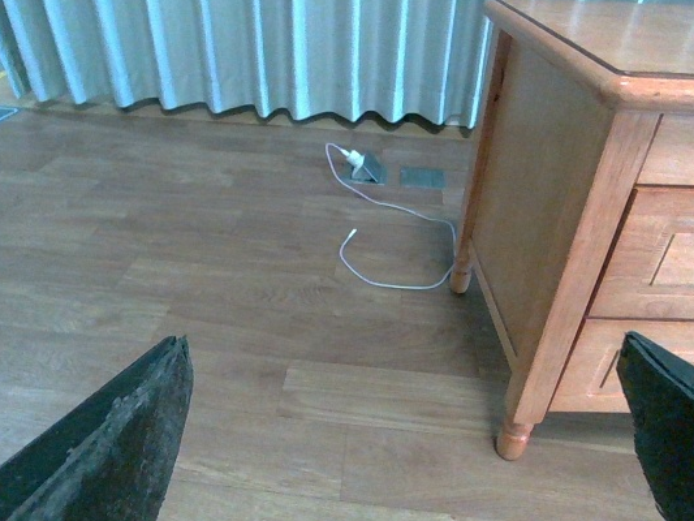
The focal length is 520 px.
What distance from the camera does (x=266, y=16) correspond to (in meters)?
1.554

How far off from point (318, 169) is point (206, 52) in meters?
0.547

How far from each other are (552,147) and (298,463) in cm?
50.0

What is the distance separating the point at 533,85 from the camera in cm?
59.1

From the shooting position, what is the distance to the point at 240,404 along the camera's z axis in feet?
2.529

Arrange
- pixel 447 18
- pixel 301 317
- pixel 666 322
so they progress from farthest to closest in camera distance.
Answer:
pixel 447 18 → pixel 301 317 → pixel 666 322

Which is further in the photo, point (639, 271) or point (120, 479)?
point (639, 271)

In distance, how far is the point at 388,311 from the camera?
0.960 metres

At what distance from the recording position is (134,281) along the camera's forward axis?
3.285 ft

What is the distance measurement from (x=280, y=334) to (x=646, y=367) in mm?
835

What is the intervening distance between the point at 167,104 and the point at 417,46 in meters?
0.832

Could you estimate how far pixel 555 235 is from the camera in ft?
1.695

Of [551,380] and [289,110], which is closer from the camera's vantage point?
[551,380]

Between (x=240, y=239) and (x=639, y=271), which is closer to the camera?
(x=639, y=271)

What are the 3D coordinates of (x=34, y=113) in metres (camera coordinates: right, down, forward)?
(-1.028, -0.482, 1.686)

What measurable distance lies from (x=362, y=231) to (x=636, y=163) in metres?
0.783

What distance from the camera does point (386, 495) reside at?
657 millimetres

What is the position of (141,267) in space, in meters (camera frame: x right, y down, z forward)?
(-0.412, 0.014, 1.037)

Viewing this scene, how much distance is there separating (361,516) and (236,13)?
4.773ft

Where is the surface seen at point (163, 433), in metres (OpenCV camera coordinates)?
(-0.030, 0.029, 0.086)

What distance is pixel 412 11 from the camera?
1.534 m

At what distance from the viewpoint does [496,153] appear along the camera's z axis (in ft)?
2.490

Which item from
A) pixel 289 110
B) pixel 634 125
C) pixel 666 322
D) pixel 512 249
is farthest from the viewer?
pixel 289 110
